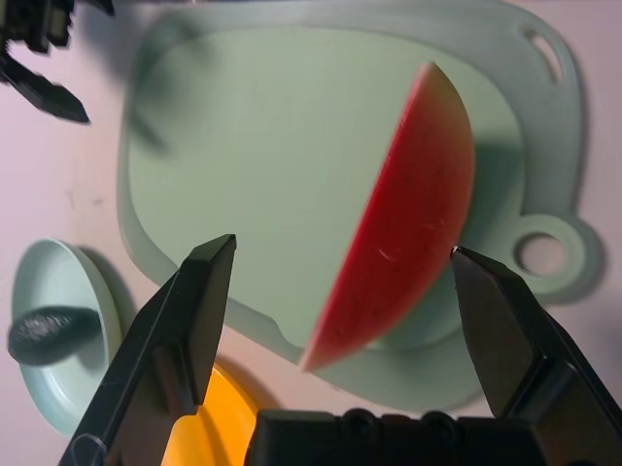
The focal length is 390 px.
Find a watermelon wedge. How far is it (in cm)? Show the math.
Location: (413, 218)
Endpoints: (358, 348), (460, 99)
Size in the image = sqrt((460 - 358)^2 + (348 - 99)^2) = 269 px
True size ≈ 11.6 cm
Distance from the camera = focal length * true size / size in the image = 390 * 11.6 / 269 = 16.8 cm
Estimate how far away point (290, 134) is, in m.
0.249
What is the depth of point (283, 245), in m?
0.257
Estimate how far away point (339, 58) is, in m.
0.224
